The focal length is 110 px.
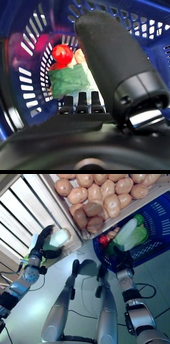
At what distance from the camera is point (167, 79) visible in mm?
317

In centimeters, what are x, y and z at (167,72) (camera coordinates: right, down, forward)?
(25.8, -4.1, 31.8)

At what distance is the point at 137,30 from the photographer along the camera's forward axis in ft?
0.945

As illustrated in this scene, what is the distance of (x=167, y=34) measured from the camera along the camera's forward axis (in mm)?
290

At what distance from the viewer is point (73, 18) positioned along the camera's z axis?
0.254 m

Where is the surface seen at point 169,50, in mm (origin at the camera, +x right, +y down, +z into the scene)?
(258, -104, 306)

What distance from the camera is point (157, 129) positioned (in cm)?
5.1

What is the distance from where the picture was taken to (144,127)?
0.051 m

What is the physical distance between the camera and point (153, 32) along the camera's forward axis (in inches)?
11.48

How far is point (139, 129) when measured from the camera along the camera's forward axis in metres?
0.052

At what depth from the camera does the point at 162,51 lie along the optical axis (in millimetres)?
324

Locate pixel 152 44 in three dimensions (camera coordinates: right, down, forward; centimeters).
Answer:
(22.6, -13.7, 34.2)
